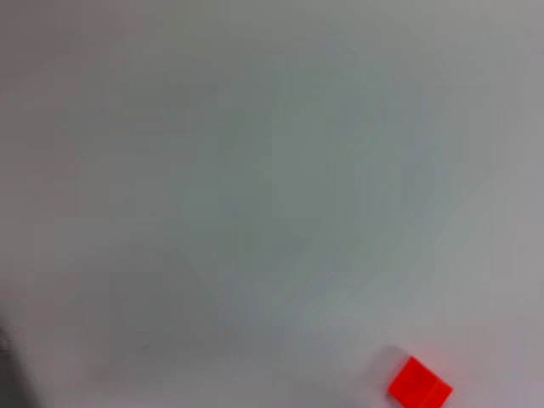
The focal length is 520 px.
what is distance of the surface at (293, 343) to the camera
19.8 cm
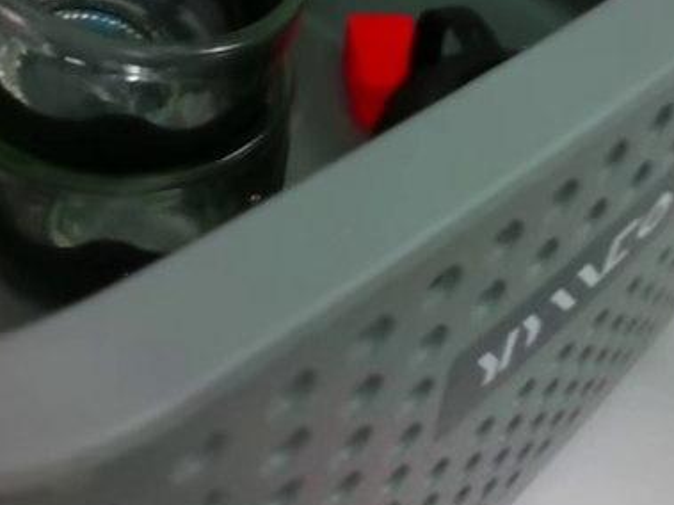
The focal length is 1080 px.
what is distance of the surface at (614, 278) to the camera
16.4 cm
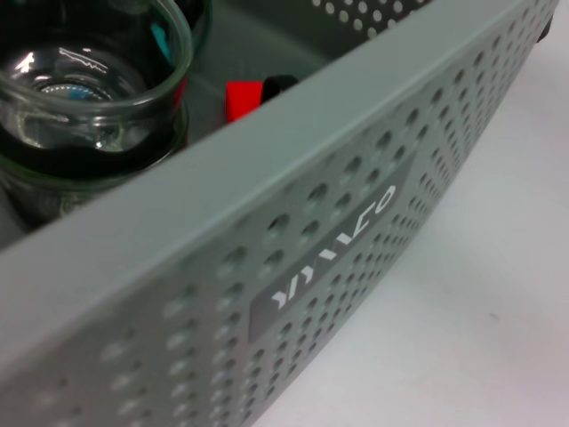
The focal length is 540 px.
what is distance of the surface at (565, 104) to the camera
34.2 cm
